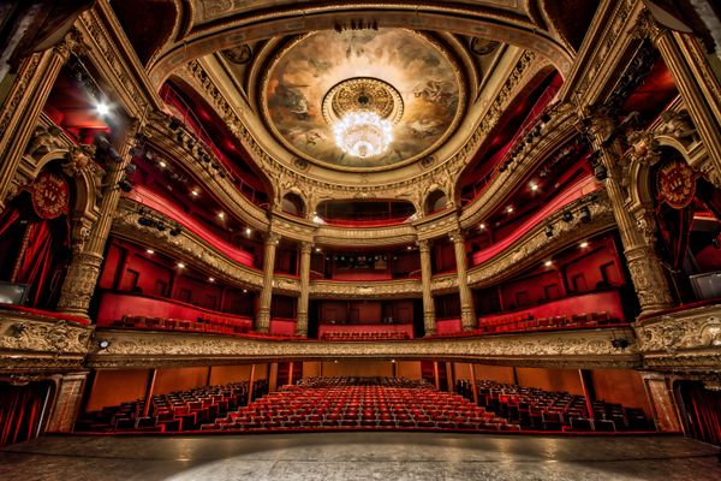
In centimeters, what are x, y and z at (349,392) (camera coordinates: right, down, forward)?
(-34, 458, 877)

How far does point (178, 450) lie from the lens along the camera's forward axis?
3.31m

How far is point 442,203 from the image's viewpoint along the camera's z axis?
17.5 meters

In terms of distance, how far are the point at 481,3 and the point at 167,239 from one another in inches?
416

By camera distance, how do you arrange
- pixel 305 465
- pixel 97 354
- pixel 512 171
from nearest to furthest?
1. pixel 305 465
2. pixel 97 354
3. pixel 512 171

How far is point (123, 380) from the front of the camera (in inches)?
321

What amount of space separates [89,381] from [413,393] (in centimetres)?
835

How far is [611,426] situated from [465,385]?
665 cm

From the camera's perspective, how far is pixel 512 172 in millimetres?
10445

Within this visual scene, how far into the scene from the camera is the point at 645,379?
5207mm

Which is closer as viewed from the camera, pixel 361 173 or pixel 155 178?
pixel 155 178

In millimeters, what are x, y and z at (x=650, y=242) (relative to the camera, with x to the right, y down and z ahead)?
(5474, 34, 5492)

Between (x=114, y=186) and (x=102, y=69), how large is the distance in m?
2.37

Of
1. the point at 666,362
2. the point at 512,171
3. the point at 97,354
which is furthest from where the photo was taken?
the point at 512,171

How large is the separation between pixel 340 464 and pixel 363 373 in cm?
1350

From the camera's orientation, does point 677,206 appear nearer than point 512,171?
Yes

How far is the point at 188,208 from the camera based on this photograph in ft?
41.0

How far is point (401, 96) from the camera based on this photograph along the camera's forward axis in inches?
505

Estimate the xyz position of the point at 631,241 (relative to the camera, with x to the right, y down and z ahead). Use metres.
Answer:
(5.34, 0.01, 5.74)

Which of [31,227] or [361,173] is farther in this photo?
[361,173]

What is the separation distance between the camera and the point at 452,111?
532 inches

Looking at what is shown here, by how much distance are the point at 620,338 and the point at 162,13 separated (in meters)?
11.8

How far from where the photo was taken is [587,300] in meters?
8.38
